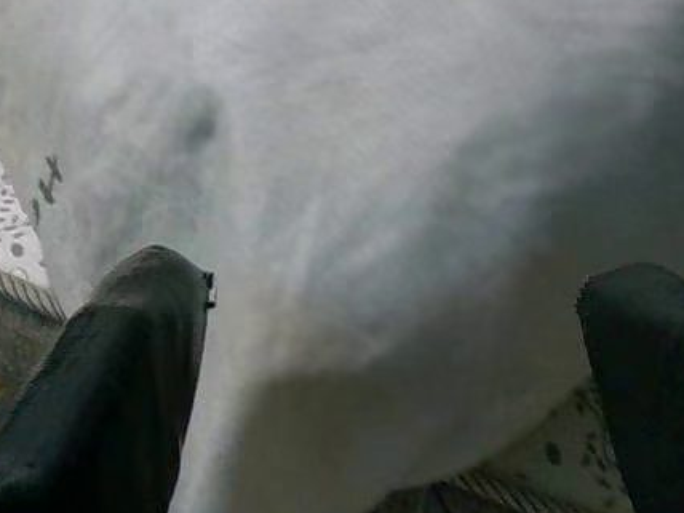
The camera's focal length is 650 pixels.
1. Please give distance of the pillow at x=393, y=119 from pixel x=584, y=107. Use millimetres. Number only.
39
2. Distance of the pillow at x=393, y=119 from the lens in millimetres? Number only.
131
3. Seen from the camera, which is farther off, pixel x=584, y=107 or pixel x=421, y=510?
pixel x=421, y=510
4. Please estimate how far pixel x=358, y=422 lies from pixel x=278, y=262. Use millimetres. Number only.
35
5. Work out whether pixel x=652, y=26 or pixel x=278, y=262 is the more distant one.
pixel x=652, y=26
6. what's the real distance pixel x=229, y=371 to pixel x=421, y=510
Use millimetres. Number only.
140
